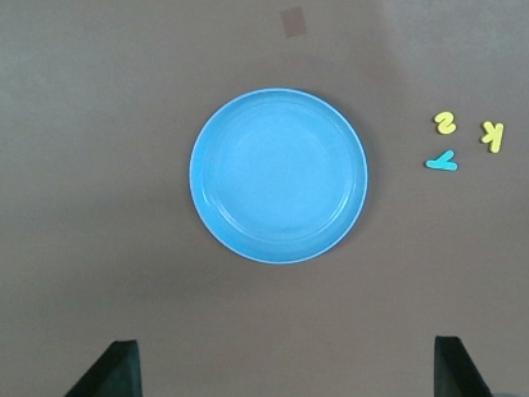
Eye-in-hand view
Query: Checking alignment with the blue plate at x=279, y=172: does the arm go left or right?
Result: left
Query: Along the tool's pointing axis, how far past the tip is the blue plate at x=279, y=172 (mm)?
Result: 410
